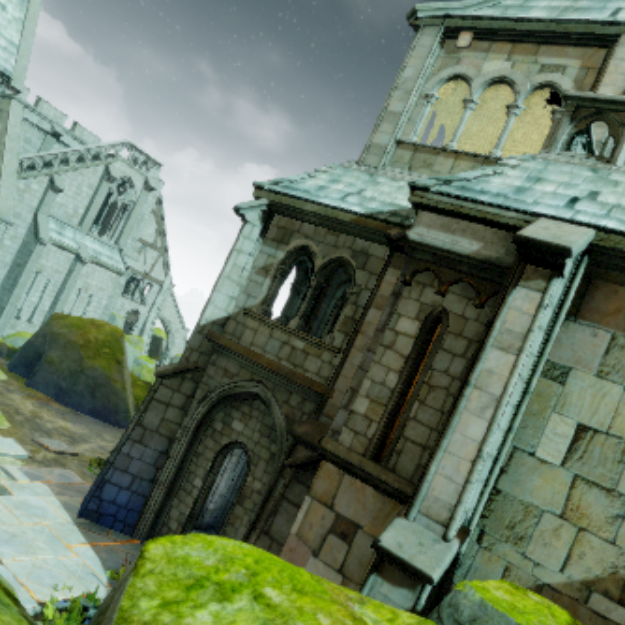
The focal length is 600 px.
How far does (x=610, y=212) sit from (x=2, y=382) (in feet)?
70.6

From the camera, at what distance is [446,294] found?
365 inches

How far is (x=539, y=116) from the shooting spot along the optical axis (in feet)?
64.8

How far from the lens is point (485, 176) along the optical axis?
963 cm

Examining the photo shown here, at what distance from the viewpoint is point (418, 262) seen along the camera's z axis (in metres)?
9.57

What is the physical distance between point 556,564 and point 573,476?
1.09m

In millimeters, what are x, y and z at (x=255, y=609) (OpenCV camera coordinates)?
(-322, 1616, 3279)

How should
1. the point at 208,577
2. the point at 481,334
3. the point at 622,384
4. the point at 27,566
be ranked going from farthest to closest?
the point at 27,566, the point at 481,334, the point at 622,384, the point at 208,577

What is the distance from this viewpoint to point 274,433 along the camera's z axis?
41.7 ft

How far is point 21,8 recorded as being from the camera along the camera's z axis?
30.9 m

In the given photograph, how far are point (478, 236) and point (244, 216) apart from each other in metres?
6.29

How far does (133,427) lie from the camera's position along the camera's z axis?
518 inches

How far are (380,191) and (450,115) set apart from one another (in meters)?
4.70

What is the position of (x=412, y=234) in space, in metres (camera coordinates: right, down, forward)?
(1.53, -1.22, 9.50)

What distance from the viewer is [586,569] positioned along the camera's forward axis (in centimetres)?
753

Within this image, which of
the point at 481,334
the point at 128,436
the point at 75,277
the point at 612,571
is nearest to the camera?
the point at 612,571

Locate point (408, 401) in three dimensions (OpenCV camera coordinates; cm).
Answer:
(141, 132, 911)

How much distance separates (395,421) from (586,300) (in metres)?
3.20

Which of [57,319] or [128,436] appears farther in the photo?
[57,319]

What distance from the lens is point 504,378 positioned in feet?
25.6

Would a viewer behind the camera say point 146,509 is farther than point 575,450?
Yes

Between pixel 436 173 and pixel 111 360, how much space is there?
1695 centimetres
